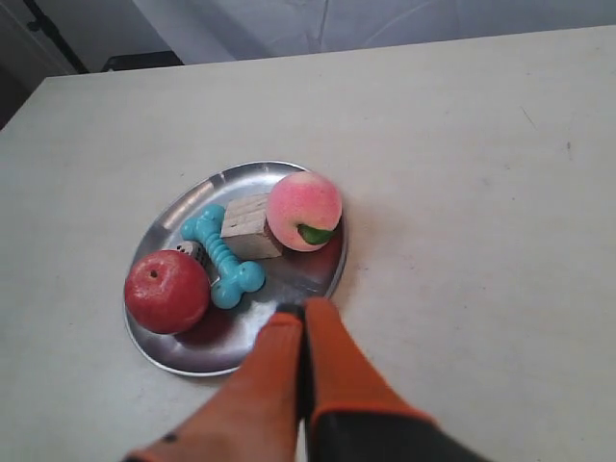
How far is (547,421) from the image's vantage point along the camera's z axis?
34.4 centimetres

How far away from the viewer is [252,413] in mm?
70

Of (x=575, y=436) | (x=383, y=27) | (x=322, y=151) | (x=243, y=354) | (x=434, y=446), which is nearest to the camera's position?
(x=434, y=446)

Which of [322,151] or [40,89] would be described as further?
[40,89]

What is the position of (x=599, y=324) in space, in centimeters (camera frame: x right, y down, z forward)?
(22.5, 8.8, 36.9)

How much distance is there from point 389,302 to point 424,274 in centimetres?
4.3

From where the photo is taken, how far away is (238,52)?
101.2cm

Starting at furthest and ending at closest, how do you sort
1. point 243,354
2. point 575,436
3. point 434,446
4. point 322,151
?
point 322,151 > point 243,354 > point 575,436 > point 434,446

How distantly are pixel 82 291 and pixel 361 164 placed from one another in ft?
1.221

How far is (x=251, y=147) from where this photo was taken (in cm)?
64.3

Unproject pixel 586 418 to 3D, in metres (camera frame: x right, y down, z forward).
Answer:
(0.197, 0.146, 0.337)

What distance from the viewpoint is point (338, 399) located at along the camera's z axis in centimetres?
7.5

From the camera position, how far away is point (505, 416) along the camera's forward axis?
35.5cm

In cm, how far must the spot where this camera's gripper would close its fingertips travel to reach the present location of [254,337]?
35.1

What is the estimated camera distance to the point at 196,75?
81.0 centimetres

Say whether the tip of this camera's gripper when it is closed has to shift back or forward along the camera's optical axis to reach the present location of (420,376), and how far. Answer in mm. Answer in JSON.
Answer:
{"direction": "forward", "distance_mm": 272}

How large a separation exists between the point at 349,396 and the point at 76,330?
1.818 feet

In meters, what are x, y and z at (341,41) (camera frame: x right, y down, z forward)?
(0.064, -0.313, 0.885)

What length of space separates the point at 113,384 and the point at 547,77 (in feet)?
1.866

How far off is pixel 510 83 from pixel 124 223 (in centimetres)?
51.1

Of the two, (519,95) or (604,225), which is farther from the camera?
(519,95)

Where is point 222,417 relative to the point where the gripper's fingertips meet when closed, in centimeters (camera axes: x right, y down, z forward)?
(-1.2, -0.2, -5.1)

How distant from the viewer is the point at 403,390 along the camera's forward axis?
1.280 ft

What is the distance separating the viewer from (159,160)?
69.8 cm

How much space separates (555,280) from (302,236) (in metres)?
0.223

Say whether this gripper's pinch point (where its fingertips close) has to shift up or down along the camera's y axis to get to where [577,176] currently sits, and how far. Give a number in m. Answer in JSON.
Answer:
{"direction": "up", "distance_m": 0.064}

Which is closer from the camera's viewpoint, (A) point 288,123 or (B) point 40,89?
(A) point 288,123
